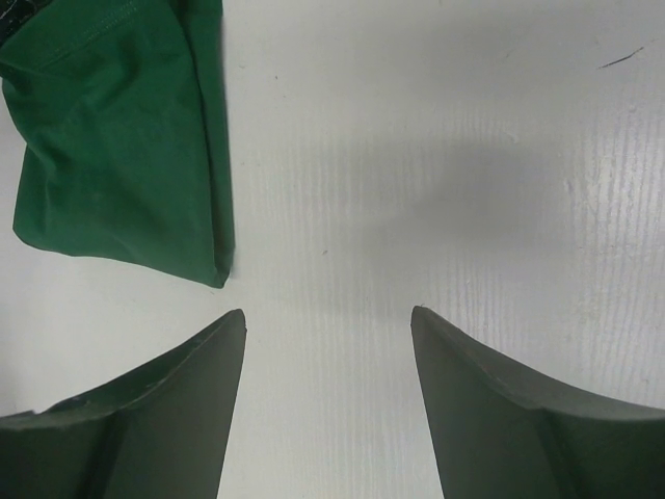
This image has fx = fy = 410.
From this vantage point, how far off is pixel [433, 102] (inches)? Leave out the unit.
8.2
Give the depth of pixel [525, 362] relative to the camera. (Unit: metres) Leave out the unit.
0.219
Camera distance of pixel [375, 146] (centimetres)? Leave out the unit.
22.6
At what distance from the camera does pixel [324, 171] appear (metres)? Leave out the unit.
0.241
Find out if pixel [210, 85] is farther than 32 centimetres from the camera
No.
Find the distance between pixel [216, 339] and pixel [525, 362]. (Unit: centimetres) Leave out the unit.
18.1
